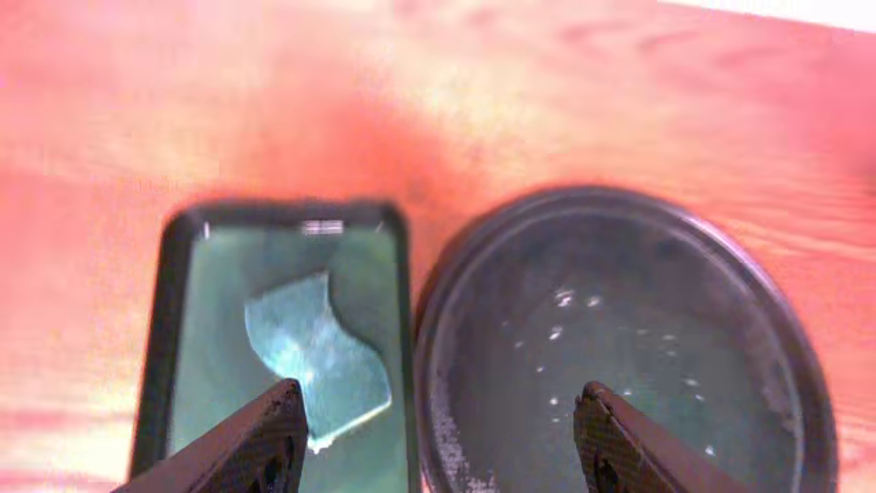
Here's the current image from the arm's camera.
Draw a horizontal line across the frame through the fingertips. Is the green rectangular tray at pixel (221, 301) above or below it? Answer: above
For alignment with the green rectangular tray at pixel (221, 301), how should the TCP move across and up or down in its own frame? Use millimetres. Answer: left 178, down 126
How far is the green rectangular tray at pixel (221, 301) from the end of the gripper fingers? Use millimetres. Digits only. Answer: 317
